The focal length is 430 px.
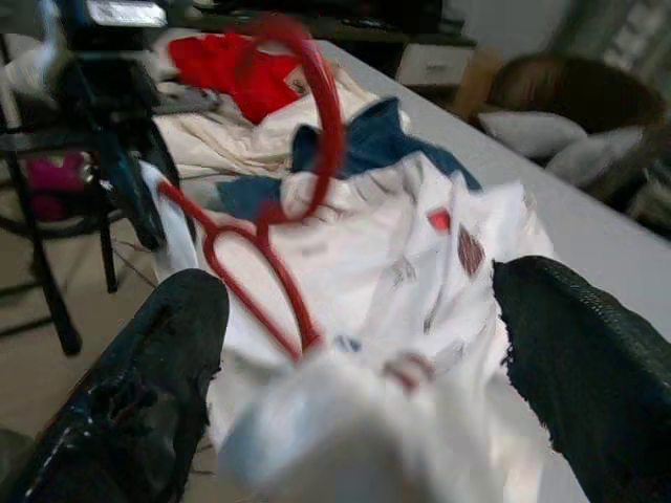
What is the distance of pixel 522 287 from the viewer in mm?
92

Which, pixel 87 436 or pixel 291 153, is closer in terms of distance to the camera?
pixel 87 436

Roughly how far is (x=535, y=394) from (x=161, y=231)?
0.204 metres

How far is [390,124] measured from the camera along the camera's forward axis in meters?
0.606

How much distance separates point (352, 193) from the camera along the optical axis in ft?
1.715

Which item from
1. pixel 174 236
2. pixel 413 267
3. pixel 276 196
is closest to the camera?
pixel 174 236

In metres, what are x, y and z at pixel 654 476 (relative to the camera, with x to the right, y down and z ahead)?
(0.044, 0.033, 0.058)

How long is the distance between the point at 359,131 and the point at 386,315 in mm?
315

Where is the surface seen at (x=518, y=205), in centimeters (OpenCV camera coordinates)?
(20.8, -4.0, 48.8)

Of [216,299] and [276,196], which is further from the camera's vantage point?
[276,196]

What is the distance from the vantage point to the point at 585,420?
69mm

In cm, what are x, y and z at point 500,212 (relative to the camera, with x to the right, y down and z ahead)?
(18.4, -3.2, 48.0)

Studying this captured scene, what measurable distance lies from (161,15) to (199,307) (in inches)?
8.24

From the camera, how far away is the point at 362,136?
1.943 ft

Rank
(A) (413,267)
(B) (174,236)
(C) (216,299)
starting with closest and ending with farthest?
(C) (216,299) < (B) (174,236) < (A) (413,267)

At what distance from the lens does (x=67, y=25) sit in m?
0.212

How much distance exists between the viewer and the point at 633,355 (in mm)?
63

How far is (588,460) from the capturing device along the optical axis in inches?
2.71

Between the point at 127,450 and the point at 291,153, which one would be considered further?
the point at 291,153

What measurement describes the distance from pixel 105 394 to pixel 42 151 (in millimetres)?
229

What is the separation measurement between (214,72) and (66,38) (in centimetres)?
43.6

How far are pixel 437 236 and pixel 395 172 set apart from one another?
0.135 meters

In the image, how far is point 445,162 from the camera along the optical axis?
2.009ft
